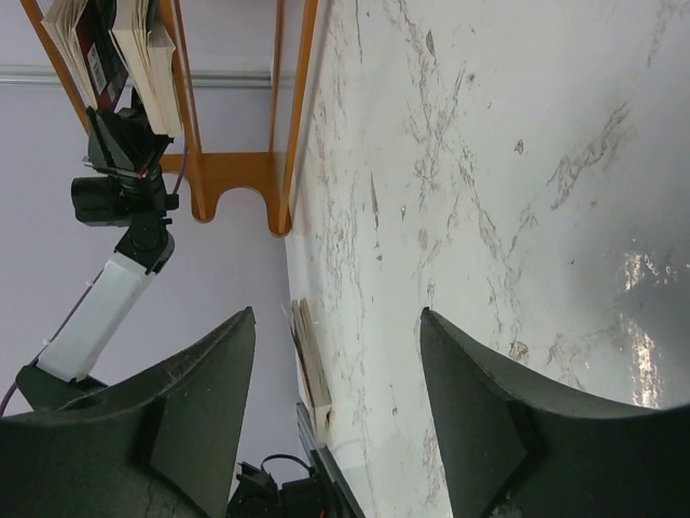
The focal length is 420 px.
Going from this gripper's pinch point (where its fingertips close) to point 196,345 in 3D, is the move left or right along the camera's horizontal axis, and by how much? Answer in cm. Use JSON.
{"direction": "left", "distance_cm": 3.6}

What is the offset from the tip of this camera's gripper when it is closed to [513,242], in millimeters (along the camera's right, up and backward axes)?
(72, 28, -23)

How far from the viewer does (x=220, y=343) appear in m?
0.11

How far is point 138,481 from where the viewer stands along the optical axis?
65mm

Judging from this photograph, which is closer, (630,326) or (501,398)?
(501,398)

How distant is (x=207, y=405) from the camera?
0.315 ft

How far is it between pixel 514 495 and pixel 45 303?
972 mm

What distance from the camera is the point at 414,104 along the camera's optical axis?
0.25 metres

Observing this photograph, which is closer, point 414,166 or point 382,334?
point 414,166

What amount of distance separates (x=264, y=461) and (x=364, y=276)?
2.334ft

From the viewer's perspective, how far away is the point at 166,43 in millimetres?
411

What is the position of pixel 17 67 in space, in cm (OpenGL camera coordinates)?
(-60.9, 36.0, -78.2)

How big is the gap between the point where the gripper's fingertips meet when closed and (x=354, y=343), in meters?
0.28

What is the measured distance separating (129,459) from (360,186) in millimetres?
315

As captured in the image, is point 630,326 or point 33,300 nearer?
point 630,326

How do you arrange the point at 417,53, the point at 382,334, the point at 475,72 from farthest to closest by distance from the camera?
1. the point at 382,334
2. the point at 417,53
3. the point at 475,72

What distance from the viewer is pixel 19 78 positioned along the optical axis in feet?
2.64

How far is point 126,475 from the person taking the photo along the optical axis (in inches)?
2.41

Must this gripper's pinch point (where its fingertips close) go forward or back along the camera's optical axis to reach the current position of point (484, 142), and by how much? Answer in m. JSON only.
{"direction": "forward", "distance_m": 0.036}

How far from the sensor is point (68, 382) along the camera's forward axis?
1.797 feet

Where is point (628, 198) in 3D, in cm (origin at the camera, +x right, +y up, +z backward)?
(8.2, 1.8, -12.0)

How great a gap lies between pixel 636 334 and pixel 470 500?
0.234 feet

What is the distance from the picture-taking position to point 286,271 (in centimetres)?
93.8

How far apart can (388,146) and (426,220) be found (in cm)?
7.4

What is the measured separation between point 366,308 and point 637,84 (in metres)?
0.28

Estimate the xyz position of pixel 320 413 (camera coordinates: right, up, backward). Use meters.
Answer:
(-0.030, -0.210, -0.575)

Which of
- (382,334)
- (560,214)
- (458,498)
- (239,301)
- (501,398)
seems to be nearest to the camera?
(501,398)
